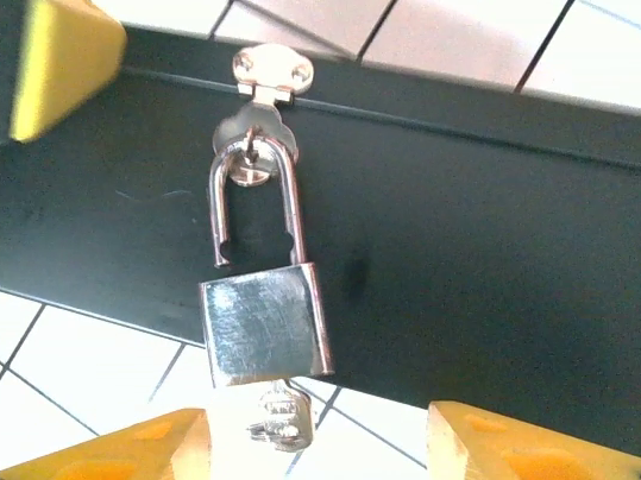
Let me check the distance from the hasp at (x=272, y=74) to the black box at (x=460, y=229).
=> 2.5 inches
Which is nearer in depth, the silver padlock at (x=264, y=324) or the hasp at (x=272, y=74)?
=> the silver padlock
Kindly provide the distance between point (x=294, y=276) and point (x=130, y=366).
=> 9.6 inches
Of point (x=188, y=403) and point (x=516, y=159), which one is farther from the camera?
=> point (x=188, y=403)
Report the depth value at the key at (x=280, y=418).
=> 4.2 inches
